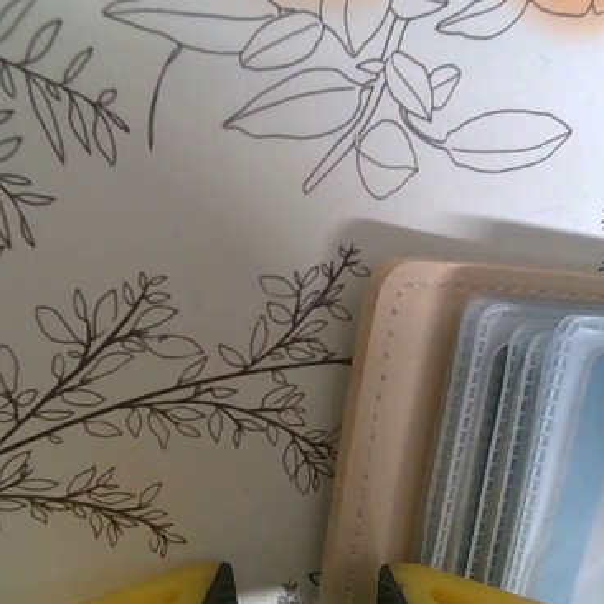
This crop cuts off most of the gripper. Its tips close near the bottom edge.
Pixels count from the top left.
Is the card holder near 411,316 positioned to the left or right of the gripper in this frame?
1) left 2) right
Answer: 2
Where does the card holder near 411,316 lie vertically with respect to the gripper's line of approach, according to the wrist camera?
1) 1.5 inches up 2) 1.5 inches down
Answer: 1
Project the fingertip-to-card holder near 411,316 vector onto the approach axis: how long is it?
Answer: 0.5 inches
